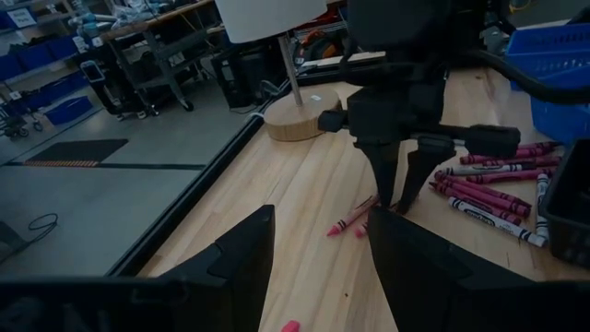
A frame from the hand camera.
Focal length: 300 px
If we only count the gripper's forward direction, how far is the thin crayon at (464, 207) from the fingertips? Round it. Reply in plain English.
The gripper's remaining advance to be level with the thin crayon at (464, 207) is 16cm.
is the thin crayon at (464, 207) left of the jaws
Return a boolean.
false
